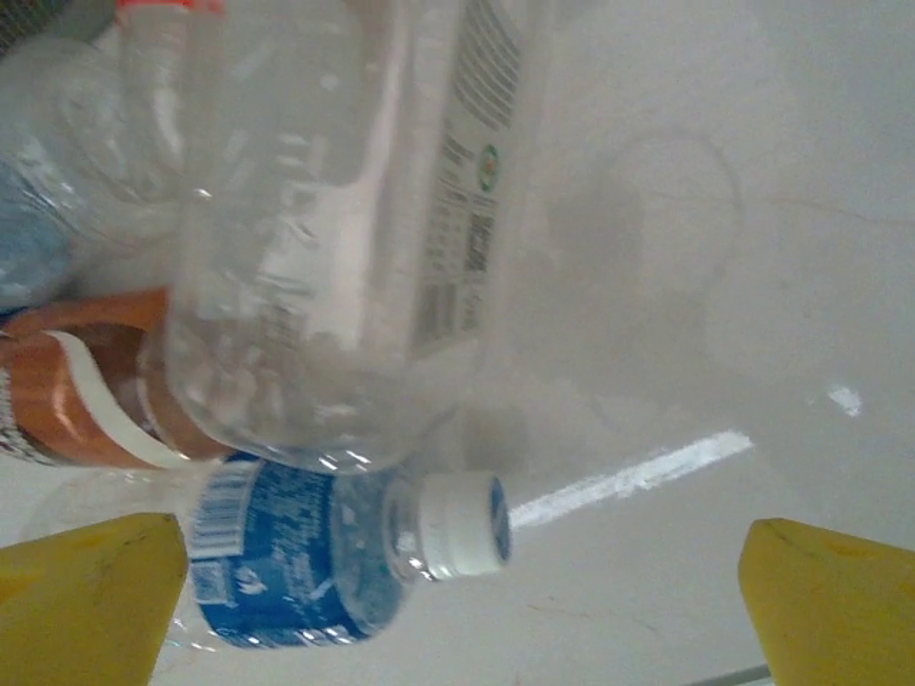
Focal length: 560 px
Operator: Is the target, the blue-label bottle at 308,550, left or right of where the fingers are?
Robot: Left
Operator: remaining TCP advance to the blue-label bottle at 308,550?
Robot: 4 centimeters
